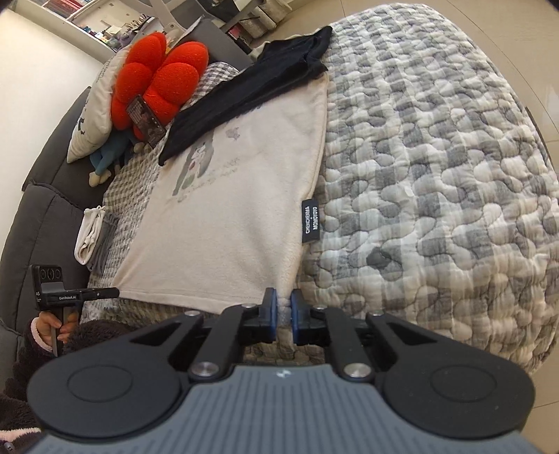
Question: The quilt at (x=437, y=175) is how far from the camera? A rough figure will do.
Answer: Depth: 163 mm.

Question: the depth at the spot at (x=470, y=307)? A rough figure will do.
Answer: The spot at (x=470, y=307) sits about 124 mm away.

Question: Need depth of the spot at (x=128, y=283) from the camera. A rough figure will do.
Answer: The camera is 396 mm from the spot at (x=128, y=283).

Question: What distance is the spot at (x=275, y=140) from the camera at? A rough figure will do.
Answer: About 286 mm from the camera.

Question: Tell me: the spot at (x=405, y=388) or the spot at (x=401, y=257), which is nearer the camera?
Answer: That's the spot at (x=405, y=388).

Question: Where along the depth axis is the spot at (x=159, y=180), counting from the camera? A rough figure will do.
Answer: Close to 498 mm.

